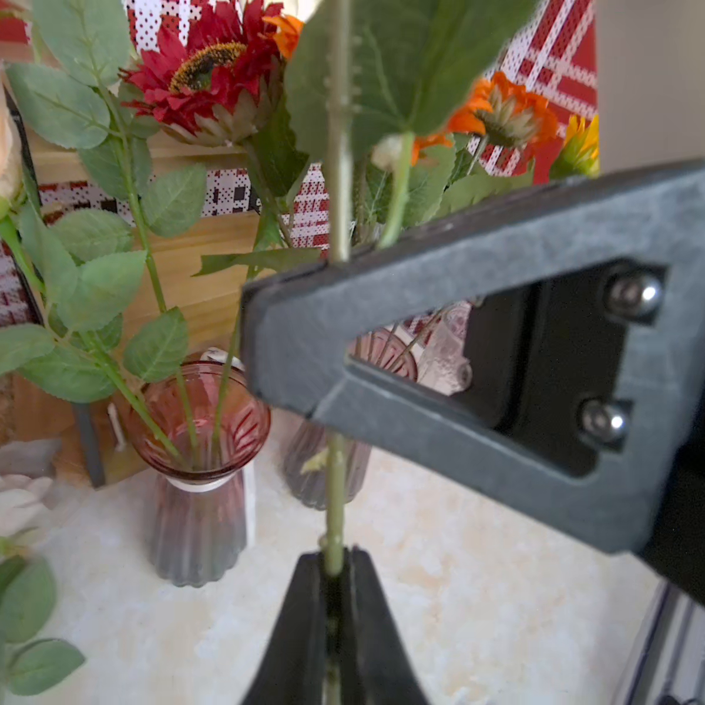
**Question:** The plain ribbed vase @ column 197, row 520: how far in front of the fingers, along the direction the hand points in mm? Answer in JSON.
**Answer:** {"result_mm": 170}

**Question:** To grab the plain ribbed vase @ column 197, row 520, do I steer left or right? Answer in JSON.
**Answer:** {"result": "left"}

**Question:** Fingertips to the green stem @ column 331, row 551: how far in mm? Answer in JSON.
**Answer:** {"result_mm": 13}

